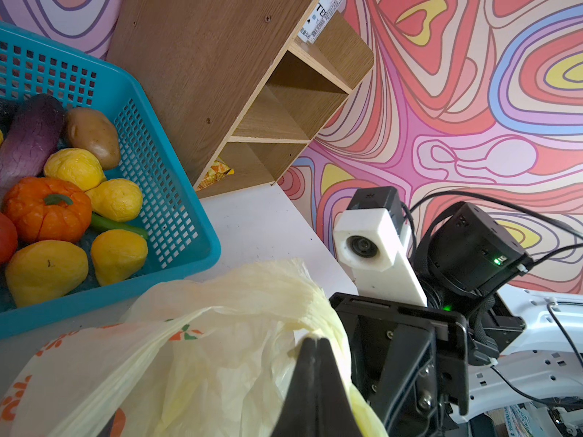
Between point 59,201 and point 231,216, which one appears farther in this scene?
point 231,216

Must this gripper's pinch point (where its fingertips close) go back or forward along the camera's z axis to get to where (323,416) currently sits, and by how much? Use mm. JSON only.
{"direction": "back", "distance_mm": 34}

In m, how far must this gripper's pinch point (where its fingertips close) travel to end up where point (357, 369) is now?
0.094

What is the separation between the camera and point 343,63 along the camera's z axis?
1.826 ft

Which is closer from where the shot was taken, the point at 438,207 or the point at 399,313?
the point at 399,313

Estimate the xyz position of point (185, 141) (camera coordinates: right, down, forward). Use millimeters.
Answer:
(-167, -116, 410)

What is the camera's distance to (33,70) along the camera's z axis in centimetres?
35.8

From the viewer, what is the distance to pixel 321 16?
12.95 inches

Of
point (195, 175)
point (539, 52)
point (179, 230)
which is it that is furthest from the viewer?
point (539, 52)

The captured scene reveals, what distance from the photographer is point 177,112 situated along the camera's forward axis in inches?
15.91

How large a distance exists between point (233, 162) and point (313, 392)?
61.2cm

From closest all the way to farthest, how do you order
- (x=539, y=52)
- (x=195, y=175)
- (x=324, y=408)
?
(x=324, y=408), (x=195, y=175), (x=539, y=52)

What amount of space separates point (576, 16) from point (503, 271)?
1.978 ft

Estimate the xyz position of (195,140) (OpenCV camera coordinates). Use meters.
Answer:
(-0.149, -0.116, 0.401)

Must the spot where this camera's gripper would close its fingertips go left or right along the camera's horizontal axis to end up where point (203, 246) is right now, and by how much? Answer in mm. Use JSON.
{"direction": "left", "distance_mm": 122}

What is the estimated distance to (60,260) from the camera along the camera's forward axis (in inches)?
10.45

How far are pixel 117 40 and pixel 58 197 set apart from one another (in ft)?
0.963

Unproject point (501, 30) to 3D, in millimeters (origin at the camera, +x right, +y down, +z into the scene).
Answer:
(452, -379, 476)

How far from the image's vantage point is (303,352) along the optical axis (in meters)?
0.084

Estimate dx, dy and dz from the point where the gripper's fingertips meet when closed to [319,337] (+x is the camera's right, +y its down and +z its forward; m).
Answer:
(0.004, -0.002, 0.009)

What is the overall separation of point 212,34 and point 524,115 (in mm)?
635

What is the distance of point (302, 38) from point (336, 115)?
0.374 metres

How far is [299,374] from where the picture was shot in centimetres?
7.4

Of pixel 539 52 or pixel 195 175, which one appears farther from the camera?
pixel 539 52

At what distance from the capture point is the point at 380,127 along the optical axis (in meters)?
0.638

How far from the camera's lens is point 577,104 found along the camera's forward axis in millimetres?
441

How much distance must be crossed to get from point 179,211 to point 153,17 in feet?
0.916
